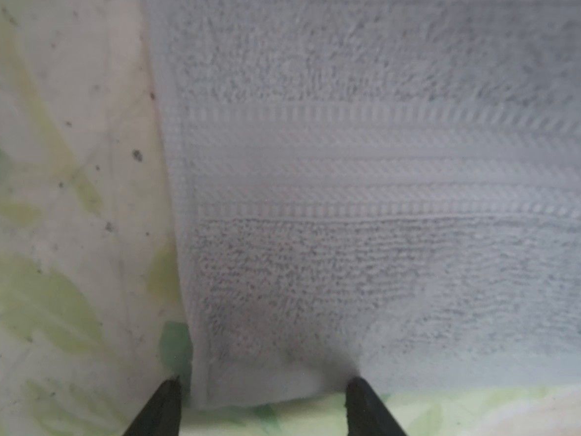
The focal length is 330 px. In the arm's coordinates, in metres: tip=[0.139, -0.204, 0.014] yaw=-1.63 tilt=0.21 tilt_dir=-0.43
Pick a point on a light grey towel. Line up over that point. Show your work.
Light grey towel: pixel (452, 113)
Going straight down, the gripper lands at: (261, 388)
Error right in the image ≈ 0.046 m
Error up in the image ≈ 0.074 m
Image right, in the arm's axes = (cos(yaw), sin(yaw)) = (cos(-1.63), sin(-1.63)) = (-0.059, -0.998)
Image up, in the arm's axes = (-sin(yaw), cos(yaw)) = (0.998, -0.059)
Move = error right × image right + error up × image up = 0.046 × (-0.059, -0.998) + 0.074 × (0.998, -0.059) = (0.071, -0.050) m
Target = tip + move = (0.139, -0.204) + (0.071, -0.050) = (0.210, -0.254) m
Distance to move = √(0.071² + (-0.050)²) = 0.087 m
Lined up before the move (within 0.02 m)? 0.087 ≥ 0.02, so no
